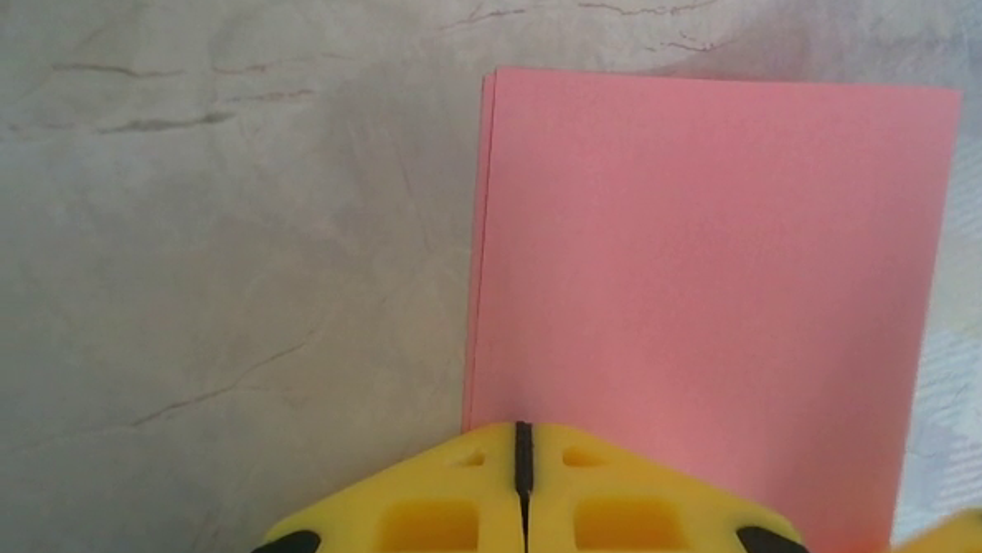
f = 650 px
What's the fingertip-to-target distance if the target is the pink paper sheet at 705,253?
about 0.042 m
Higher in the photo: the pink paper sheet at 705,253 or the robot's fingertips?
the pink paper sheet at 705,253
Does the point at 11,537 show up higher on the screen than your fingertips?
no
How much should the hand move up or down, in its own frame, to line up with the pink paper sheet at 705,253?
0.021 m up
